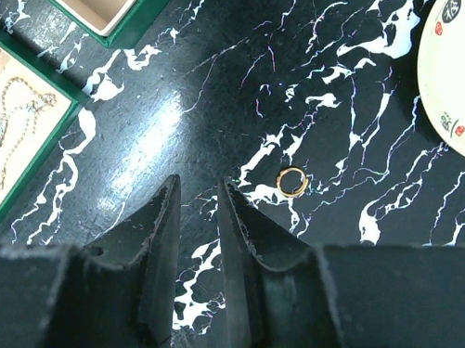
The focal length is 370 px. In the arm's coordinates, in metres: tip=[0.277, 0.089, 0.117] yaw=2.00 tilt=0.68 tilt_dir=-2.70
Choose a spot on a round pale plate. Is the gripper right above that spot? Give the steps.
Round pale plate: at (457, 48)
Spot straight below the gripper: (202, 135)
Offset right in the picture ≈ 0.168 m
Offset up in the picture ≈ 0.059 m
Picture right, in the arm's axes = (cos(yaw), sin(yaw)) = (cos(2.00), sin(2.00)) = (-0.416, 0.909)
Picture up, in the arm's axes = (-sin(yaw), cos(yaw)) = (-0.909, -0.416)
Move = offset right * picture right + offset up * picture up = 0.168 * (-0.416, 0.909) + 0.059 * (-0.909, -0.416) = (-0.124, 0.128) m
Goal = tip + move = (0.277, 0.089) + (-0.124, 0.128) = (0.153, 0.217) m
Distance to move = sqrt((-0.124)^2 + 0.128^2) = 0.178 m
Lined up (within 0.02 m)? 0.178 >= 0.02, so no
